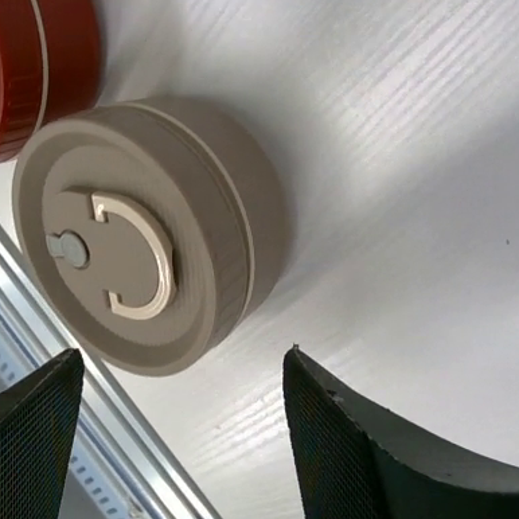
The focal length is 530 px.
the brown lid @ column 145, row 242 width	4.8 inches
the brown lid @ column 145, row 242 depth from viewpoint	7.9 inches
